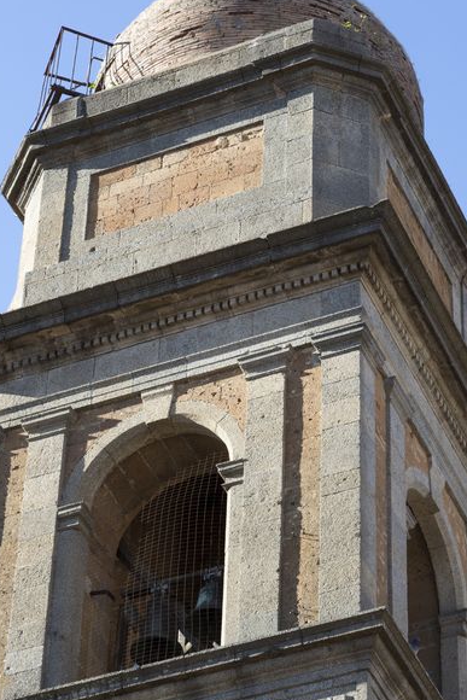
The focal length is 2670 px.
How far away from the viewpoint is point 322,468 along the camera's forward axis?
21.5 meters

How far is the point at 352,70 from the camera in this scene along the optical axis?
2492 cm

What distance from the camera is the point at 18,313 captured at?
23.9m

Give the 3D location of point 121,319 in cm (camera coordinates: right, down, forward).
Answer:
(-99, -27, 2360)

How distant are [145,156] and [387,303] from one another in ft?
11.2

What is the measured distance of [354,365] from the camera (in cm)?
2212

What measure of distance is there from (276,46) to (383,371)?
4181mm

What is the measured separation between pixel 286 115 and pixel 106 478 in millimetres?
4010

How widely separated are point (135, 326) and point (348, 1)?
18.5ft

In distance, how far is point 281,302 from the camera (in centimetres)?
2295

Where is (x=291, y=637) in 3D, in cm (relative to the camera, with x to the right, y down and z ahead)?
(44, 217, 2011)

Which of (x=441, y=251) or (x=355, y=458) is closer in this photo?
(x=355, y=458)

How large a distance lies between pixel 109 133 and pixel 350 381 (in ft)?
15.9

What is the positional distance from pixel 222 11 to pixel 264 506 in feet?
23.2

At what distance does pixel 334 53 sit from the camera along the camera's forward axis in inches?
981

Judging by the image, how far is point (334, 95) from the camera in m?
24.8

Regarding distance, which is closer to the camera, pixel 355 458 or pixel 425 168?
pixel 355 458

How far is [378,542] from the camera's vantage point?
69.8 ft

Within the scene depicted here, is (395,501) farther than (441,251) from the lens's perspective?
No

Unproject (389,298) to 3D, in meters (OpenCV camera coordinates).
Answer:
(1.35, -0.44, 23.11)

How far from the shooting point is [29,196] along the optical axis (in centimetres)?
2624
